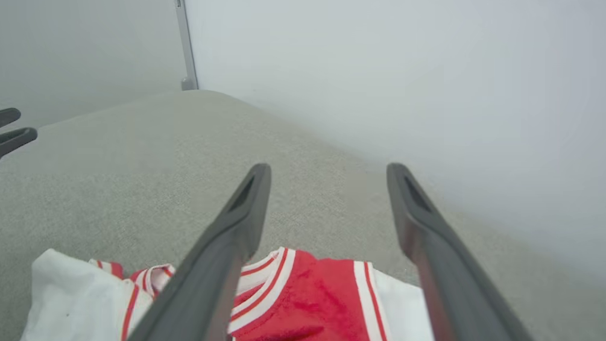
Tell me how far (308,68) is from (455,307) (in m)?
0.71

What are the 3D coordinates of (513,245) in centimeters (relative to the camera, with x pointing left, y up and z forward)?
(-25.2, -9.1, 33.3)

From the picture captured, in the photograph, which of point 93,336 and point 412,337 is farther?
point 412,337

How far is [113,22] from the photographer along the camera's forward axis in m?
0.86

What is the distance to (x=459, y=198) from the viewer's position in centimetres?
56.9

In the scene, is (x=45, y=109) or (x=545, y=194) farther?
(x=45, y=109)

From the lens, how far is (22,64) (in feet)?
2.49

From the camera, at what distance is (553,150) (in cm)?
42.3

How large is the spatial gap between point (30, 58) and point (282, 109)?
25.77 inches

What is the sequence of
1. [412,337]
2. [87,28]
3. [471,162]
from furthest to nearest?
[87,28]
[471,162]
[412,337]

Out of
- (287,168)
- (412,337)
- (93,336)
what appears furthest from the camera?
(287,168)

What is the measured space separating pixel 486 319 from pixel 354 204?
1.039 feet

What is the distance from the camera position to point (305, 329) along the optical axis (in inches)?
8.60

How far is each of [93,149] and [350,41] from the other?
1.638 feet

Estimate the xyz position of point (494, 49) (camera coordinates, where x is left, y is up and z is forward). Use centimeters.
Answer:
(-30.0, 18.9, 42.4)

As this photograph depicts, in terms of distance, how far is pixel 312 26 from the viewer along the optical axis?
65.1 cm

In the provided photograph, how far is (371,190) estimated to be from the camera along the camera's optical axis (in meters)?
0.40

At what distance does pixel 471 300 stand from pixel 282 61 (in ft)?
2.56

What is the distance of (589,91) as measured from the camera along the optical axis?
363mm

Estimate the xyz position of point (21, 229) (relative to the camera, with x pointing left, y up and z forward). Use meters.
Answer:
(0.311, -0.065, 0.340)

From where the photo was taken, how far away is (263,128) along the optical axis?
54.4 cm

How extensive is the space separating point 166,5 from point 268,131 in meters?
0.72

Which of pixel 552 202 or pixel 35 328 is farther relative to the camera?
pixel 552 202
